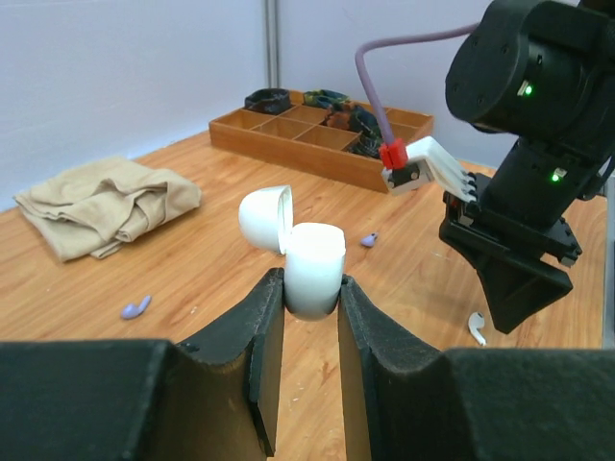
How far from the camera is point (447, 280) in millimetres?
422

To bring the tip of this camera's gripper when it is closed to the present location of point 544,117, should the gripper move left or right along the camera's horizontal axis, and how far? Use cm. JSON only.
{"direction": "right", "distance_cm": 13.4}

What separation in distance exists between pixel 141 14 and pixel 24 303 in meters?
0.49

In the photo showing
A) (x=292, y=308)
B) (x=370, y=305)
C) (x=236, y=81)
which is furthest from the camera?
(x=236, y=81)

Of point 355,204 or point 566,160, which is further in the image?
point 355,204

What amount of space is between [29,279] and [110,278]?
0.292 ft

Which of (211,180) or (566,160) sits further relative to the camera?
(211,180)

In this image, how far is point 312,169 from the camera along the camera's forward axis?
2.033 ft

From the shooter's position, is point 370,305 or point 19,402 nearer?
point 19,402

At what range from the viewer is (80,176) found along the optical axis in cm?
54.2

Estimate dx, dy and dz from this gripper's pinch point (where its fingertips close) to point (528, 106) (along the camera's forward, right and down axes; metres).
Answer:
(0.057, 0.120, -0.089)

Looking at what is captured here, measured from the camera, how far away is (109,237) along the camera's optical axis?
438 mm

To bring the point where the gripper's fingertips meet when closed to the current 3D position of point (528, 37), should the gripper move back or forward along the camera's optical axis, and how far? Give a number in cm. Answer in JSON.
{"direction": "forward", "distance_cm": 4.4}

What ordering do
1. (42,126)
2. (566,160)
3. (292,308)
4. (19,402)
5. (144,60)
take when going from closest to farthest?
1. (19,402)
2. (292,308)
3. (566,160)
4. (42,126)
5. (144,60)

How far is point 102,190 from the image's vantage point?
48.3cm

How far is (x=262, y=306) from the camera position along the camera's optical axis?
0.10 meters

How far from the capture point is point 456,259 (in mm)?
454

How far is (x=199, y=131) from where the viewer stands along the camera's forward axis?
796mm

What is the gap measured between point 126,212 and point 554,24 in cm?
44.0

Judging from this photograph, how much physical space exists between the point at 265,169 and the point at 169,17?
0.32 m

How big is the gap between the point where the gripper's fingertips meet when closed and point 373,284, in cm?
27.7

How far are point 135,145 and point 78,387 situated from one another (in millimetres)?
741

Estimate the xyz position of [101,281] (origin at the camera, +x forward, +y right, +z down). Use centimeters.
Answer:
(40.8, -23.3, 5.3)

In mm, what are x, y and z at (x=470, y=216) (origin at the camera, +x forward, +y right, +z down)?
(268, 112, -12)

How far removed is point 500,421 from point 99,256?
1.586 feet

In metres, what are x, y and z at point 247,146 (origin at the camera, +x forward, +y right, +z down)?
(0.661, -0.116, -0.154)

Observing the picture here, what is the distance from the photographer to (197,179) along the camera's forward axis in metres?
0.60
